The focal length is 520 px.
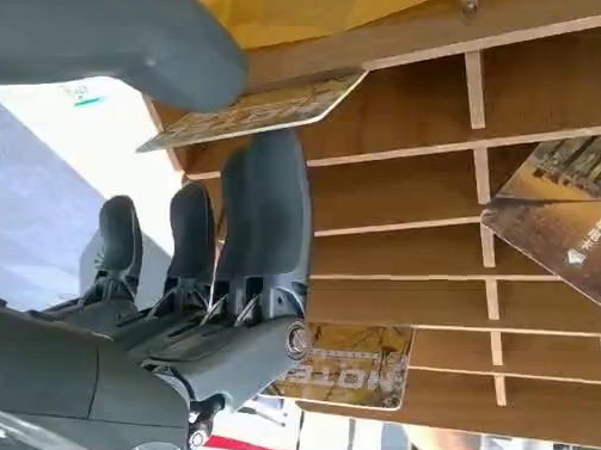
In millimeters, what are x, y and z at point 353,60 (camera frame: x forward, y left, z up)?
(143, -14, 45)

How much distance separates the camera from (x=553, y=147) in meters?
0.157

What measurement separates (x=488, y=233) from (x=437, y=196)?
0.019 m

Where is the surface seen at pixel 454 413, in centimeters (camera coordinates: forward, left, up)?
(22.6, -6.5, -8.1)

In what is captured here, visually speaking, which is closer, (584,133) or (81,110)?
(584,133)

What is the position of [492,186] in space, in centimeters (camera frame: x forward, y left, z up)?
(16.2, -5.7, 1.1)

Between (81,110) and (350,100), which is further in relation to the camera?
(81,110)

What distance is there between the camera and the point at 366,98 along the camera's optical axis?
0.171 meters

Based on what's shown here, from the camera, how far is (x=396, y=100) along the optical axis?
166mm

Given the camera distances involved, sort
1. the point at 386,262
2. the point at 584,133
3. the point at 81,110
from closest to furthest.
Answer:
the point at 584,133, the point at 386,262, the point at 81,110

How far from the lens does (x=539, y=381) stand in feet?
0.725

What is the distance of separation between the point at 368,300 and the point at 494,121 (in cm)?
8.7

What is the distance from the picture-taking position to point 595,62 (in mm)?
147

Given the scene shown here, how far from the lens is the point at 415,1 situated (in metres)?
0.144

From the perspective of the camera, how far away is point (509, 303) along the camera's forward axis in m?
0.190

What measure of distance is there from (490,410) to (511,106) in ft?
0.438

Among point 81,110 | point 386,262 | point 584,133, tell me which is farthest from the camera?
point 81,110

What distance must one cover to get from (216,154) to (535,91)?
4.02 inches

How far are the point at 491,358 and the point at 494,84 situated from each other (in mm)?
107

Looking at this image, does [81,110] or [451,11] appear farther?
[81,110]

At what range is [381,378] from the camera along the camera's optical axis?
0.187 meters

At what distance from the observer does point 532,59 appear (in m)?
0.154
